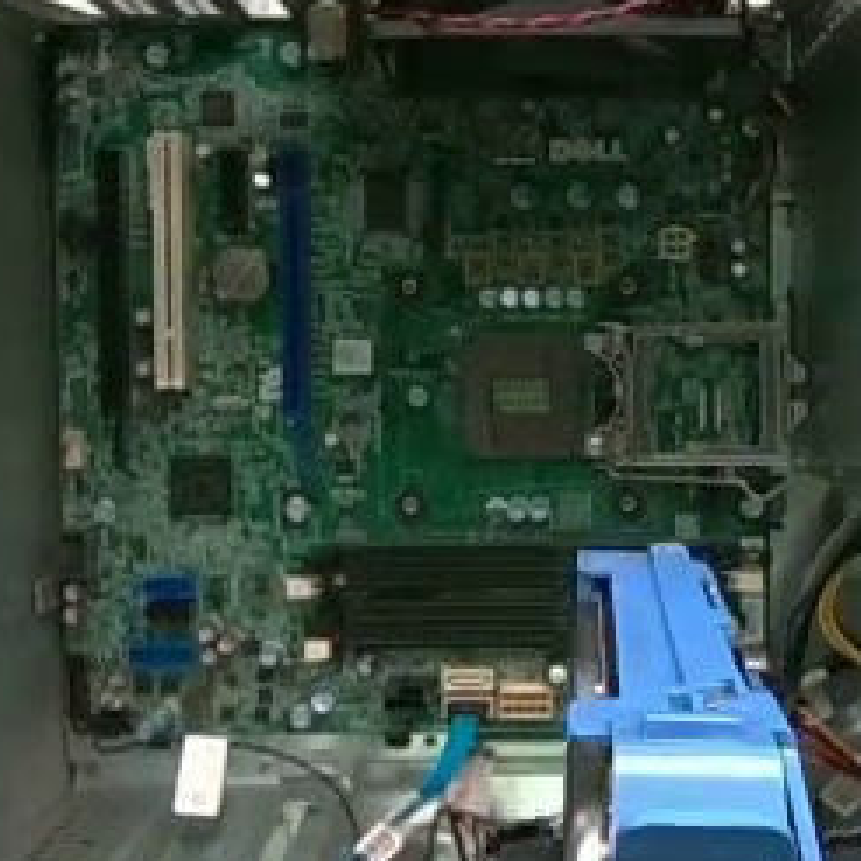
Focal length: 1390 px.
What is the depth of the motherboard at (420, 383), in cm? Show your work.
Real span ≈ 24.7 cm
Edge pixels: (64, 383), (792, 383)
Span in the image = 792 - 64 = 728 px
Distance = focal length · real span / span in the image = 1390 · 24.7 / 728 = 47.2 cm
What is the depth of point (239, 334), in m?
0.475
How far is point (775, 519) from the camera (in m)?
0.491
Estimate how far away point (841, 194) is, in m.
0.407
